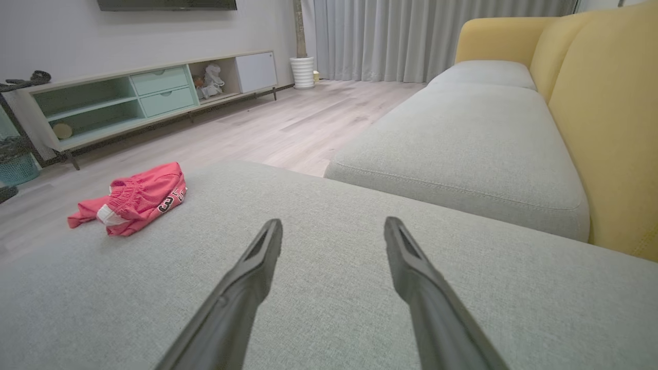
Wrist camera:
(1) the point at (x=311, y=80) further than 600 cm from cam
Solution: No.
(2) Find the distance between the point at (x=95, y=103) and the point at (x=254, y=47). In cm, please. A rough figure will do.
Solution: 181 cm.
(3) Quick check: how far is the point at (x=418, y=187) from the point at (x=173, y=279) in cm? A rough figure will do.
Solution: 46 cm.
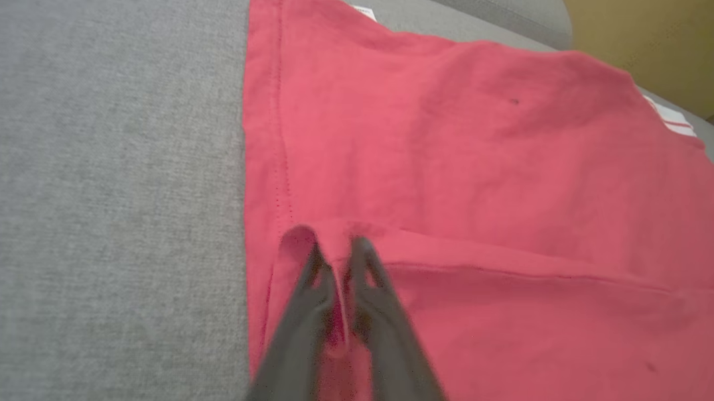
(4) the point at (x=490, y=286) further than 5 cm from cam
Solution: Yes.
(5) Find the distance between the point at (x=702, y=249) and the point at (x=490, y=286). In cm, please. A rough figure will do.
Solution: 19 cm.
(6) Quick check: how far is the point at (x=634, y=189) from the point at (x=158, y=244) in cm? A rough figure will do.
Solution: 27 cm.
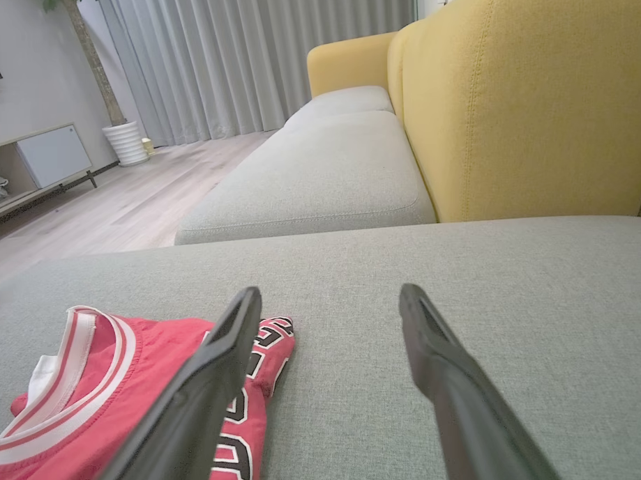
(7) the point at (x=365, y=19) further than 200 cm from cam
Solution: Yes.
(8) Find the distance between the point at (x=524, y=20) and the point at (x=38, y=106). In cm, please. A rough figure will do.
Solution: 346 cm.
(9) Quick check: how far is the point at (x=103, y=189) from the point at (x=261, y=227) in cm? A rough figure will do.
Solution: 259 cm.
